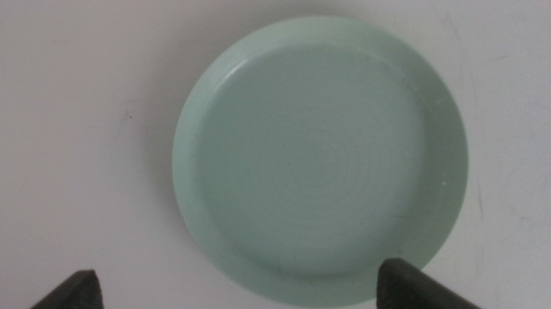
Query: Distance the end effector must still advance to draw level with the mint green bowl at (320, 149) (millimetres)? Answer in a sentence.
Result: The fingertips would draw level with the mint green bowl after a forward move of 180 mm.
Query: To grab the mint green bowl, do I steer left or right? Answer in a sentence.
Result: To reach the mint green bowl, the hand has to go right.
